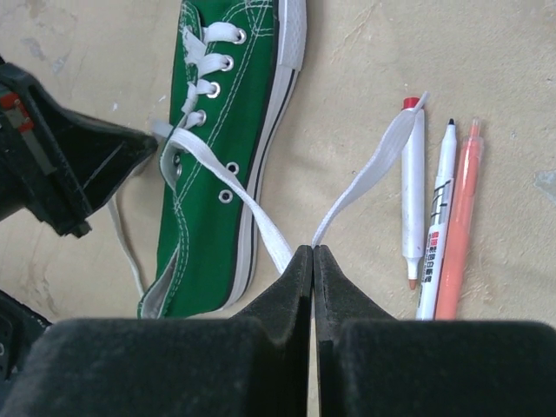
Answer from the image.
Q1. Relative to the camera, is the point at (341, 259) nearer than the point at (532, 79)?
A1. no

Q2. Depth estimate for the point at (124, 71), please.
A2. approximately 33.1 cm

Q3. Distance of the point at (325, 80) from the lens?
A3. approximately 24.3 cm

Q4. Not the pixel distance, the real one: how far is the point at (124, 71) from the point at (532, 79)?
A4. approximately 30.3 cm

